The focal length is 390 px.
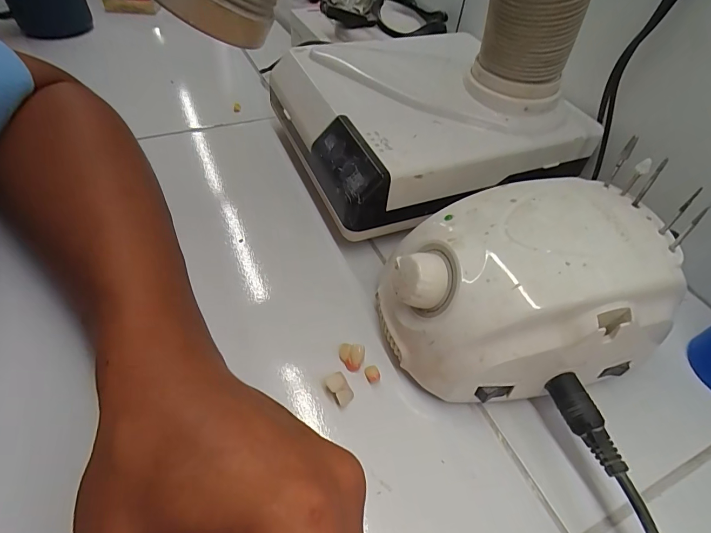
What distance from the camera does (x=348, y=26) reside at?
1.317 feet

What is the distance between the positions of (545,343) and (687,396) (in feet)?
0.556

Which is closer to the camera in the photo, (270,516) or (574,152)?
(270,516)

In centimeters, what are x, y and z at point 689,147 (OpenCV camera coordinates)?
(26.5, -9.5, 31.2)

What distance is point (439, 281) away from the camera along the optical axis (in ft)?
0.636

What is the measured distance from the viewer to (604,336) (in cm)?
18.7

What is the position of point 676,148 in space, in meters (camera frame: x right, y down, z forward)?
(0.256, -0.094, 0.313)

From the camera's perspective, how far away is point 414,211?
0.888ft

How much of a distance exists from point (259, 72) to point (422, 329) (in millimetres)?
353

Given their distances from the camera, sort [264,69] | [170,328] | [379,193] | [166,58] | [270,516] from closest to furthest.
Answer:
[270,516] < [170,328] < [379,193] < [264,69] < [166,58]

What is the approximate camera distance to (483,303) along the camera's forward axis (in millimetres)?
185

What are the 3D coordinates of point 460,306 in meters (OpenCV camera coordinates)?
(0.051, 0.019, 0.188)

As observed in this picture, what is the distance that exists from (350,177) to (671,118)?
256 millimetres

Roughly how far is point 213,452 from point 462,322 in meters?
0.120

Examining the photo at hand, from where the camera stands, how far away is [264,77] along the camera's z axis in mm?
432

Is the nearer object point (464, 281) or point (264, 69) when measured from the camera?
point (464, 281)

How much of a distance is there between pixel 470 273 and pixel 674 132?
0.253m

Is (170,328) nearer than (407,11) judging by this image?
Yes

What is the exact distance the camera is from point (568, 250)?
7.31 inches

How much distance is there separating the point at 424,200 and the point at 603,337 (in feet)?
0.437

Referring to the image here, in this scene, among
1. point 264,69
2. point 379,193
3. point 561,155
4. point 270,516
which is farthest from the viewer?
point 264,69

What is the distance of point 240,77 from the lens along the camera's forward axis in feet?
1.851

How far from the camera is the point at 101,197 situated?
8.46 inches
